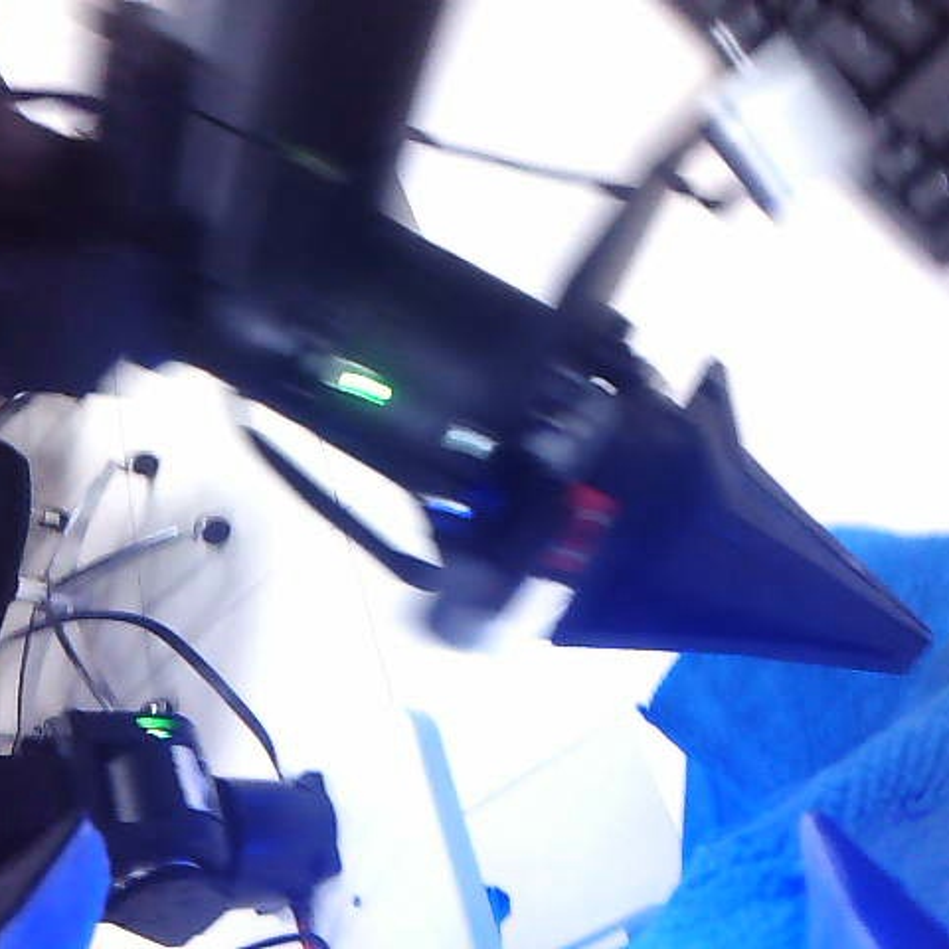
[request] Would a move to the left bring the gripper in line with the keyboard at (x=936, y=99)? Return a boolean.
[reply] False
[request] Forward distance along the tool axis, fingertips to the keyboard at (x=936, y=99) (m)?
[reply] 0.305m
